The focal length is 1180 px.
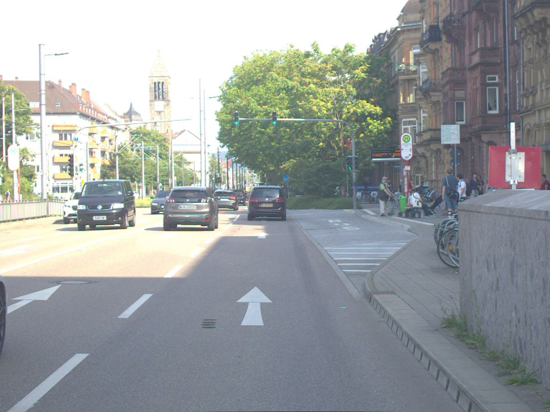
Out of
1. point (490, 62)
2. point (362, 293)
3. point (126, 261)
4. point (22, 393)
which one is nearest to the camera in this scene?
point (22, 393)

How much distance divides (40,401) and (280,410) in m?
1.79

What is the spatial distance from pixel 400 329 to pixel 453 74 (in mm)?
65692

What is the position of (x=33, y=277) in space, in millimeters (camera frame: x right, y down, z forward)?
(-4009, 1187, 19574)

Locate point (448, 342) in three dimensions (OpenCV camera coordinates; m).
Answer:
(1.63, 1.27, 11.04)

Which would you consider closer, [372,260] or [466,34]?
[372,260]

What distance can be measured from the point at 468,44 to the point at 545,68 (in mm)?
20403

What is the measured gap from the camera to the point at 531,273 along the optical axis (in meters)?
8.81

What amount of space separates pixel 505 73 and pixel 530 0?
9.76 metres

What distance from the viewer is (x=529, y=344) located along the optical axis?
884cm

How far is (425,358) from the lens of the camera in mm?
10748

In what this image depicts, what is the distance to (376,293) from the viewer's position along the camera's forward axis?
16.5 m

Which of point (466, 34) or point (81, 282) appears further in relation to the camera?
point (466, 34)

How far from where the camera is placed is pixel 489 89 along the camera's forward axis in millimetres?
65410

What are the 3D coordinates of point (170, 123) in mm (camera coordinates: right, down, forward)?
(-6254, -4908, 70407)

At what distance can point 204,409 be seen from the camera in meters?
8.26

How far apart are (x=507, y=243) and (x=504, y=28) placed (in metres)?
58.4

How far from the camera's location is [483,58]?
66.2 meters

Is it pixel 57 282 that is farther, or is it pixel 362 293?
pixel 57 282

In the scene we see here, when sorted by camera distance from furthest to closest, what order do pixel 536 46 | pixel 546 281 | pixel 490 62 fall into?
pixel 490 62 > pixel 536 46 > pixel 546 281

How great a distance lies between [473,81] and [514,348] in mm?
66758

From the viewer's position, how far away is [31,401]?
28.1 feet

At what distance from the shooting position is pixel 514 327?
9.46 meters
